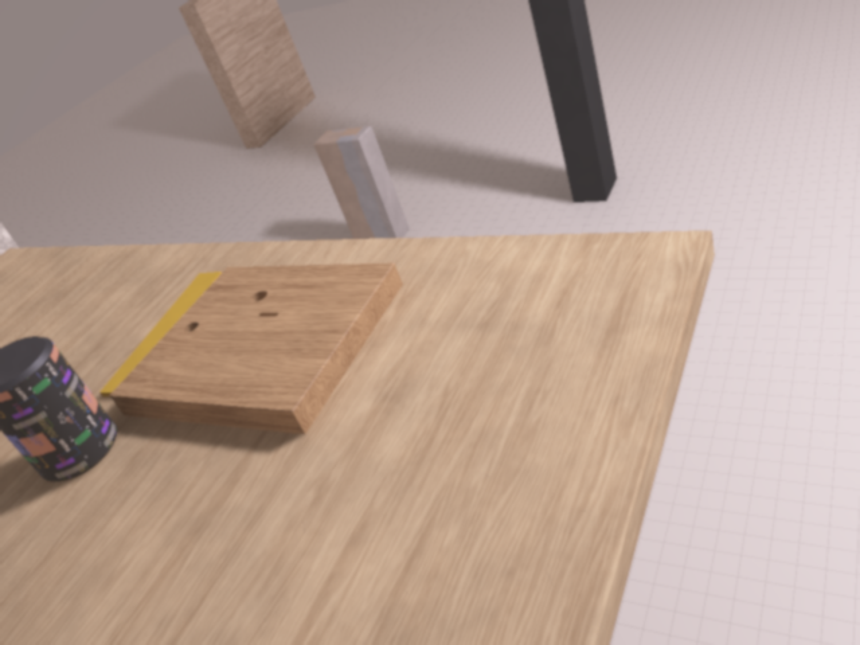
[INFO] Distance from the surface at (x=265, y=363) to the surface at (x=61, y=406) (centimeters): 17 centimetres
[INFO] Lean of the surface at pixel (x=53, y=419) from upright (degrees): 0°
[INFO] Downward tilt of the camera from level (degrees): 35°
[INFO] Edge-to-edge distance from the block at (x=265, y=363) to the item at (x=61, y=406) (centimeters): 1 centimetre
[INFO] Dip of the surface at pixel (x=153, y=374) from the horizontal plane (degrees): 0°
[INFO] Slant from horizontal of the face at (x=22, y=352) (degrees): 0°
